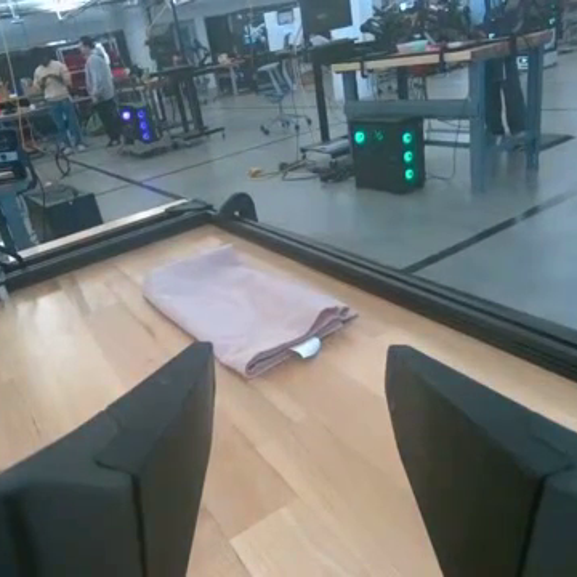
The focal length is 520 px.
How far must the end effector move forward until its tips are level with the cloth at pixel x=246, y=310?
Close to 35.3 cm.
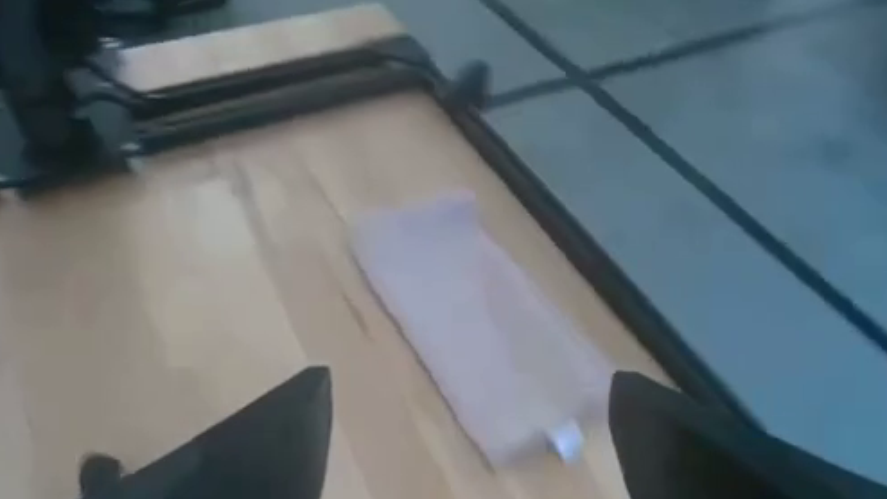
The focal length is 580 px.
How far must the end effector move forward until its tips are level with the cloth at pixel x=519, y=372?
Close to 27.8 cm.
